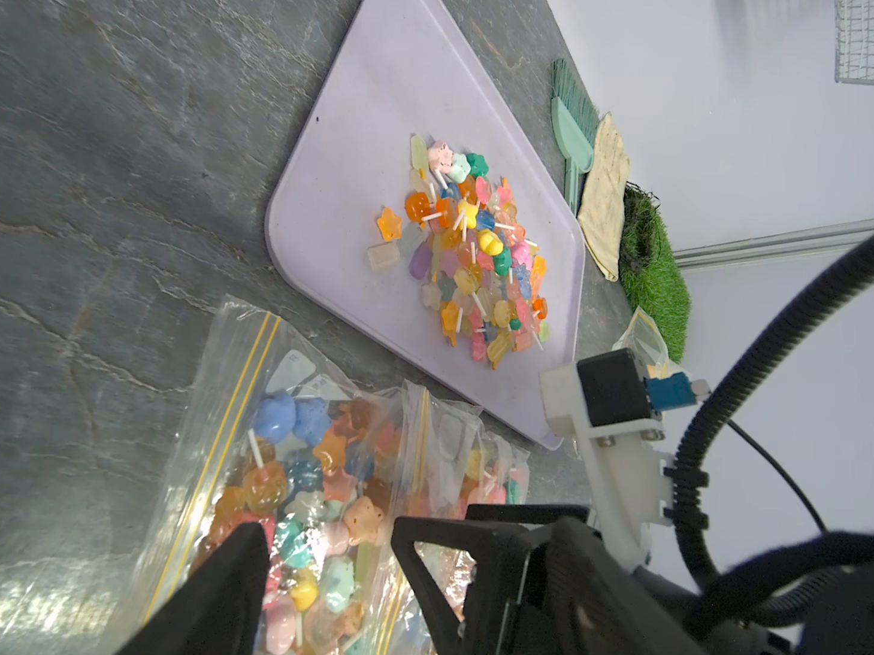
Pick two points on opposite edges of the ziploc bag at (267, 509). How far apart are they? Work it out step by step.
Physical size ≈ 11.4 cm
Opposite edges: (165, 474), (376, 548)
Size in the image = sqrt((376 - 165)^2 + (548 - 474)^2) = 224 px
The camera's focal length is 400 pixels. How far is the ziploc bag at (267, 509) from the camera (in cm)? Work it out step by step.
Depth = focal length * physical size / size in the image = 400 * 11.4 / 224 = 20.4 cm
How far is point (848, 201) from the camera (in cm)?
68.0
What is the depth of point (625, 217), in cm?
65.7
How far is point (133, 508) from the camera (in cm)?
16.7
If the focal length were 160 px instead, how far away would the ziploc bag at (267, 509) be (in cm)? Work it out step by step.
Depth = focal length * physical size / size in the image = 160 * 11.4 / 224 = 8.1 cm
